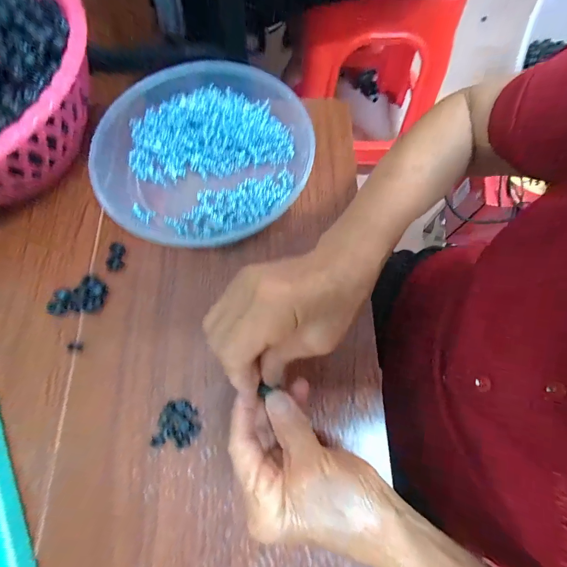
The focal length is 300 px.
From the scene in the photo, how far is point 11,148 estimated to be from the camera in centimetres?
25.7

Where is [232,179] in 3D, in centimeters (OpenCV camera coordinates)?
(-5.7, -11.8, 34.2)

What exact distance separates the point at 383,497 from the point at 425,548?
4.5cm

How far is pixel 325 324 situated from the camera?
0.168 meters

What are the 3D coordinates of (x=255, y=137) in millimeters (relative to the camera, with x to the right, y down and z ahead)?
(-33, -166, 344)

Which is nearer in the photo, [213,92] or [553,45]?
[213,92]

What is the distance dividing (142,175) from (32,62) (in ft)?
0.405

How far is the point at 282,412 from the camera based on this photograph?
20.4cm

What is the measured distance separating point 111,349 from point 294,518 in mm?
219

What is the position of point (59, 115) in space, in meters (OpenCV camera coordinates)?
(-0.207, -0.155, 0.278)

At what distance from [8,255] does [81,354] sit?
0.150 meters

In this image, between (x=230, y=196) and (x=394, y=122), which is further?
(x=394, y=122)

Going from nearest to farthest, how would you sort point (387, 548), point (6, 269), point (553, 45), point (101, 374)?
point (387, 548)
point (101, 374)
point (6, 269)
point (553, 45)

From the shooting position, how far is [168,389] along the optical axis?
0.277m

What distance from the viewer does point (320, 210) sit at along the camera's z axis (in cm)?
34.3

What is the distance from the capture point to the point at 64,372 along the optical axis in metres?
0.279

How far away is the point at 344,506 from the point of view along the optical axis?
0.543 ft

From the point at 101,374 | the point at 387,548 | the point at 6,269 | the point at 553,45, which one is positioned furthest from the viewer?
the point at 553,45

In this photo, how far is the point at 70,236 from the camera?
34.9 centimetres

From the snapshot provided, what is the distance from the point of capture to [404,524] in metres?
0.174

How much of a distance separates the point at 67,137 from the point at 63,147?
11 mm

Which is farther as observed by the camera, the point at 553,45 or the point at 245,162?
the point at 553,45

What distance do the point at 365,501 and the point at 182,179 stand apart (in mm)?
339
